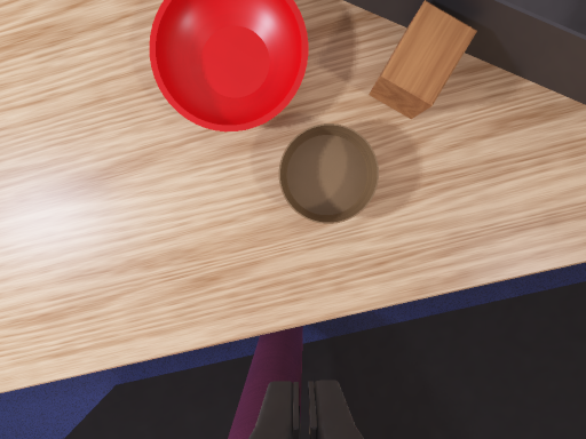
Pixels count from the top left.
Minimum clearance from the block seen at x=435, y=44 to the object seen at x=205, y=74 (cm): 5
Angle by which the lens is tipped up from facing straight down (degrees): 6
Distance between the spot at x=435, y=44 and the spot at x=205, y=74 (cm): 16
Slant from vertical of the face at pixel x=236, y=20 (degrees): 64
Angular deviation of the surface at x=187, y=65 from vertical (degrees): 59
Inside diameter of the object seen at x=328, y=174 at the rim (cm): 7
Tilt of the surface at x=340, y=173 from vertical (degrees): 90
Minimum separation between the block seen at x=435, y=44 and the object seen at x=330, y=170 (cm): 3
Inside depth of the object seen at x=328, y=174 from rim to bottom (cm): 2
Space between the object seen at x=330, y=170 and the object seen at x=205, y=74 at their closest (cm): 2
